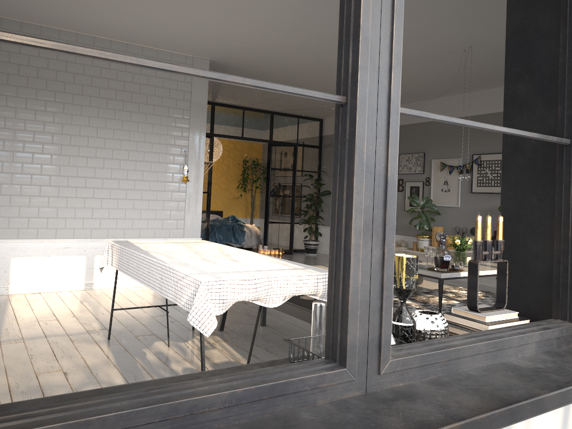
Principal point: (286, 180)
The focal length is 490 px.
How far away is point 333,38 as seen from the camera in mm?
5571

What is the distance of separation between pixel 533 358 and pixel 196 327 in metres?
1.46

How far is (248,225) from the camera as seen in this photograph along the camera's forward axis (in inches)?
430

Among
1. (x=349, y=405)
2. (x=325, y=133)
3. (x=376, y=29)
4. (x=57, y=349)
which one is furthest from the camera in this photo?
(x=325, y=133)

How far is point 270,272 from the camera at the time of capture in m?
2.65

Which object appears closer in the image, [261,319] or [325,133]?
[261,319]

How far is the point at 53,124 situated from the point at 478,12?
465cm

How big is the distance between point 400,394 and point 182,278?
1699 millimetres

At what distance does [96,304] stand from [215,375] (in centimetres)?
446

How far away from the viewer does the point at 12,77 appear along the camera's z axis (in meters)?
5.39

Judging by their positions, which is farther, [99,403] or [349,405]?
[349,405]

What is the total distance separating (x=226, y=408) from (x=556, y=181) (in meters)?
1.22

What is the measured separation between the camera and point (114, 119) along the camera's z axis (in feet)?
19.6

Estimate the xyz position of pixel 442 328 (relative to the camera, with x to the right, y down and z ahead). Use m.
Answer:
(0.42, 0.39, 1.31)

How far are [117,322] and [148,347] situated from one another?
0.80 meters

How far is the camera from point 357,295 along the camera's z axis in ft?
3.27

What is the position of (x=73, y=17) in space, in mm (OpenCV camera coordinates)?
(-2256, -1738, 5246)

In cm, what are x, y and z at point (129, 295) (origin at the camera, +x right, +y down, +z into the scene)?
(-177, 130, 561)

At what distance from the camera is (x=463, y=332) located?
1.46 meters

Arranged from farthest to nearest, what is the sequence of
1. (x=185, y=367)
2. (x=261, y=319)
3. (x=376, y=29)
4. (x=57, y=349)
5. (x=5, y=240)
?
(x=5, y=240)
(x=261, y=319)
(x=57, y=349)
(x=185, y=367)
(x=376, y=29)

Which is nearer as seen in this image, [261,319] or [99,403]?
[99,403]

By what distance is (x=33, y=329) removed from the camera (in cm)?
410

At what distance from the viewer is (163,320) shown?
15.0 feet
